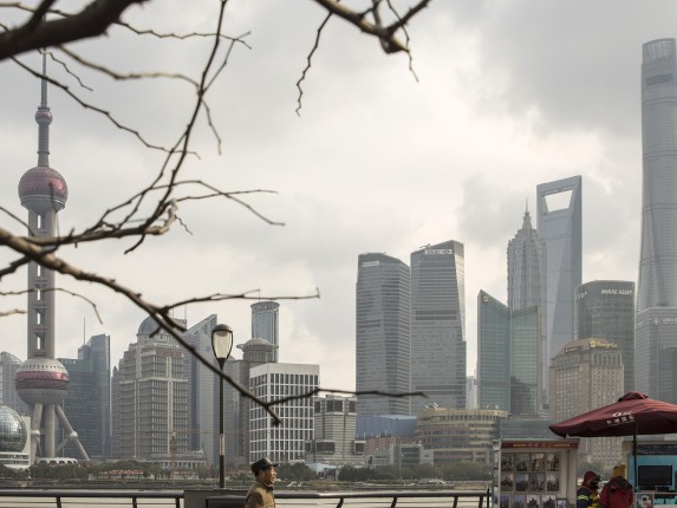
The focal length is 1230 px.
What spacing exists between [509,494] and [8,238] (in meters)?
14.6

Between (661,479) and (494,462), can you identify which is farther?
(661,479)

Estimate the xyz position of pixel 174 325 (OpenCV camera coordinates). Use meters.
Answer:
(-0.64, 0.28, 4.74)

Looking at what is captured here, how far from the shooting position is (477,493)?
2265 centimetres

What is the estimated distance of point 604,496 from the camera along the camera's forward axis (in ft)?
59.4

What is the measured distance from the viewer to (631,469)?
23.8 metres

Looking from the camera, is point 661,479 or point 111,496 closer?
point 111,496

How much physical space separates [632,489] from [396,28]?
50.1ft

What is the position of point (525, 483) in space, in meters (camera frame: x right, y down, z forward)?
(2.67, 3.30, 17.97)

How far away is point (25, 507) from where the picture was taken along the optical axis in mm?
22981

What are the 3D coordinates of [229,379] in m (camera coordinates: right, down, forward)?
(-0.39, 0.45, 4.41)

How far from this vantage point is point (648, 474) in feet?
84.3

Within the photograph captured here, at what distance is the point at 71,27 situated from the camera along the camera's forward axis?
11.1 ft

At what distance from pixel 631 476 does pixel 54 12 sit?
1951cm

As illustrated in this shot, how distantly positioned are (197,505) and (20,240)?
1656 cm

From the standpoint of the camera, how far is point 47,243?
4359 mm

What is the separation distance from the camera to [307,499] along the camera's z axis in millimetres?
22244

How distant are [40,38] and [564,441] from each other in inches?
594

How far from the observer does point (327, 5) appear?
411 cm

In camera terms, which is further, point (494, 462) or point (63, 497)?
point (63, 497)

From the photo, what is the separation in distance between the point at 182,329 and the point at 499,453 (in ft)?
44.7
